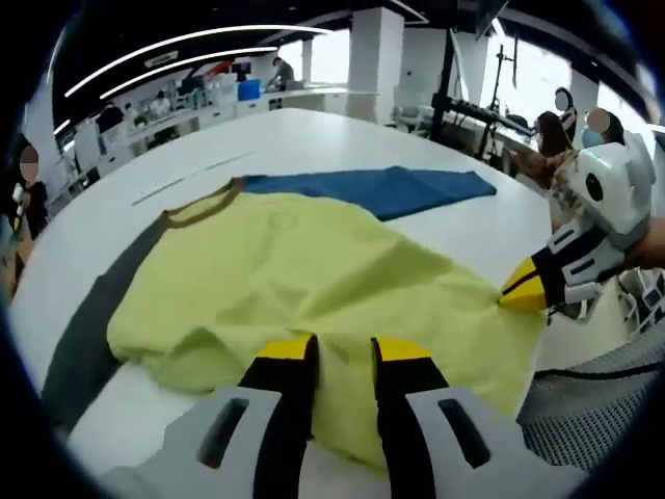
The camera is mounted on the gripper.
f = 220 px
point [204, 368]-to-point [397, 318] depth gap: 0.051 m.
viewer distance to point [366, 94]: 2.784 m.
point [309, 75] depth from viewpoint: 4.250 m.
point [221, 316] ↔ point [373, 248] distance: 0.143 m.
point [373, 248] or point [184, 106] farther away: Point [184, 106].
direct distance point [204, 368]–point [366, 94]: 3.632 m.
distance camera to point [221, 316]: 0.151 m.
